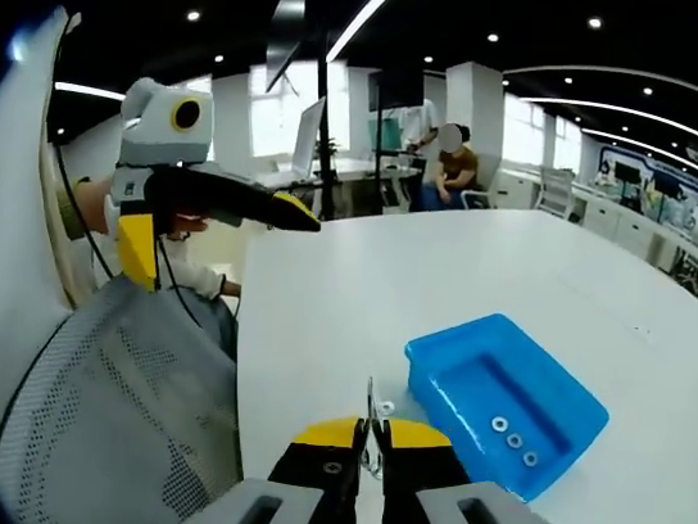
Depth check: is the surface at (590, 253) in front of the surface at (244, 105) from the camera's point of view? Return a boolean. true
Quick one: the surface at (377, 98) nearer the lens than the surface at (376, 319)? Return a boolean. false
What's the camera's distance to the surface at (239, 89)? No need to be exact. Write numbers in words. three hundred thirty-six centimetres
